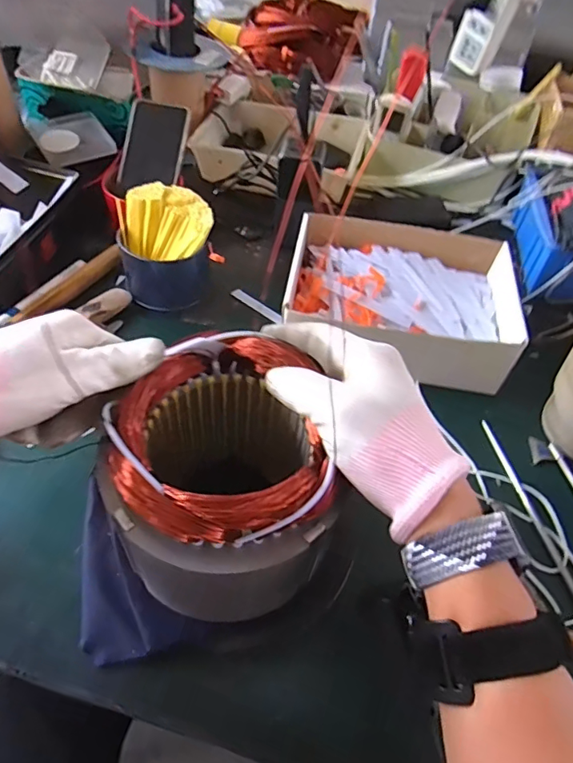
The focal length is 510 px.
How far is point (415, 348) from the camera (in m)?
0.548
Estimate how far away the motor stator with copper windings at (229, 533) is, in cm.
33.9
